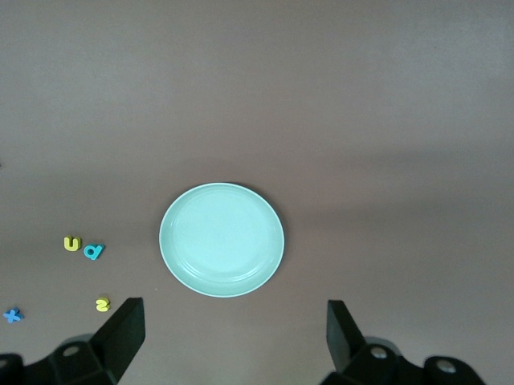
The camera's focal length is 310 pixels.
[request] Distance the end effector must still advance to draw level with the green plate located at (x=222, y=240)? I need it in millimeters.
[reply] Approx. 347 mm.
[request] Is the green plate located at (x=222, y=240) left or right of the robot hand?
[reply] Left.
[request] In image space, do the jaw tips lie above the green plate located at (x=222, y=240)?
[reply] No.
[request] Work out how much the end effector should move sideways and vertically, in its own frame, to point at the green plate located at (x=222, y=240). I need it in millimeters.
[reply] Left: 46 mm, down: 58 mm.
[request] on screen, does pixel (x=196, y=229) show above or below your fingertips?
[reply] Above.
